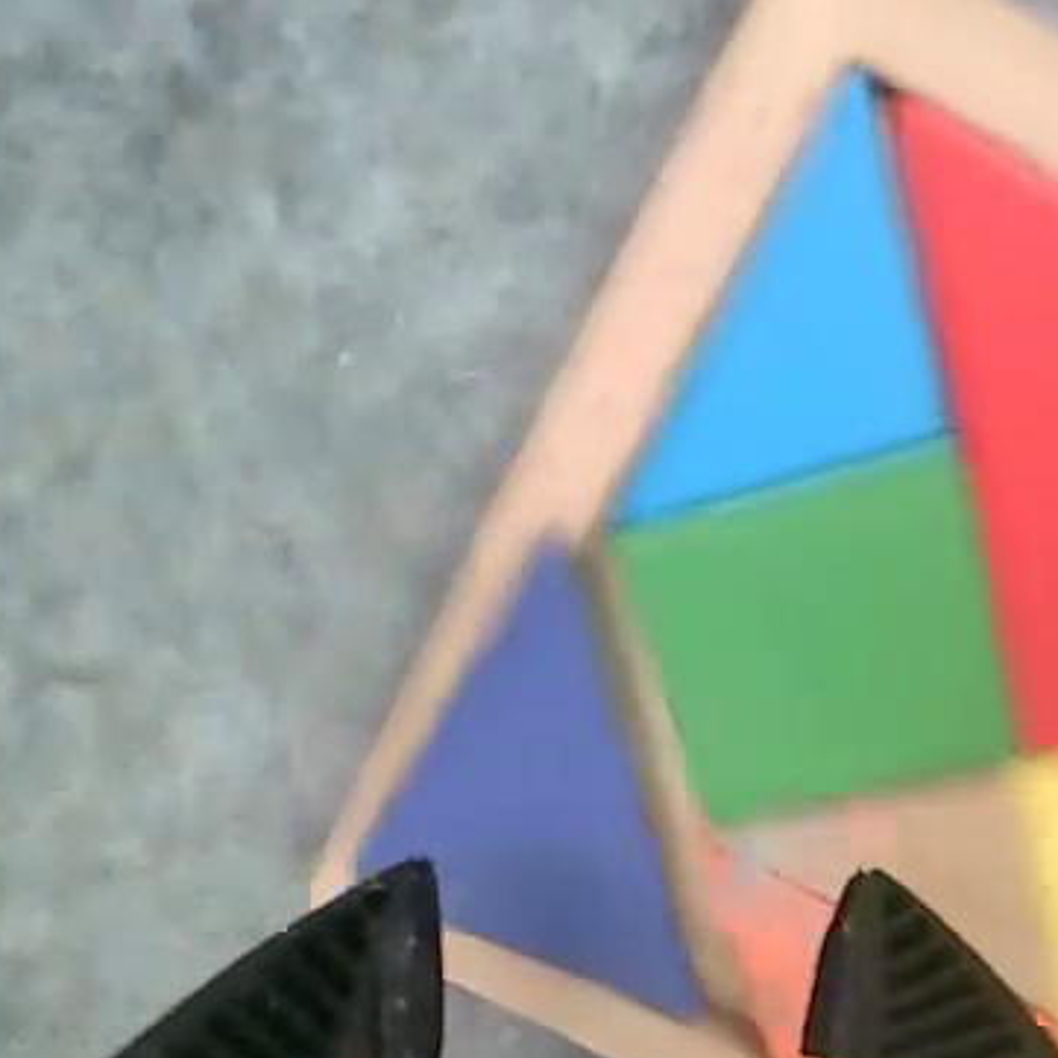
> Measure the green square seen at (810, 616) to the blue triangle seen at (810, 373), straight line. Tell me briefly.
Around 28 mm, point to point.
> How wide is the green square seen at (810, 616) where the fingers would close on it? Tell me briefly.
37 mm or so.
